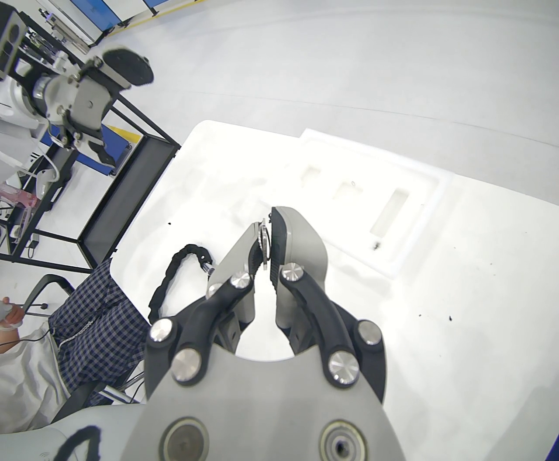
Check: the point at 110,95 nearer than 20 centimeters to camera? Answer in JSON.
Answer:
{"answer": false}
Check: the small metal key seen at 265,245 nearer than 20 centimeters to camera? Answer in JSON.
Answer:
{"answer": true}
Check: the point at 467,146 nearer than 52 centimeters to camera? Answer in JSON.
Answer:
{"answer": false}
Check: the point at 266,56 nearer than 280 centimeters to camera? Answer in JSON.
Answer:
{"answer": true}
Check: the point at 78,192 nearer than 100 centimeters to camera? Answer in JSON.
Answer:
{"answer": false}
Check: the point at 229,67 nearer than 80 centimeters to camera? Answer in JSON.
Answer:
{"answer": false}
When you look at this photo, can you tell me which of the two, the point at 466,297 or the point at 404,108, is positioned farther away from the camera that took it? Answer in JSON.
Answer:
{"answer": "point at 404,108"}
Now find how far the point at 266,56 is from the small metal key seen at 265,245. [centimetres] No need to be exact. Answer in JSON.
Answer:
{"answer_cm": 212}
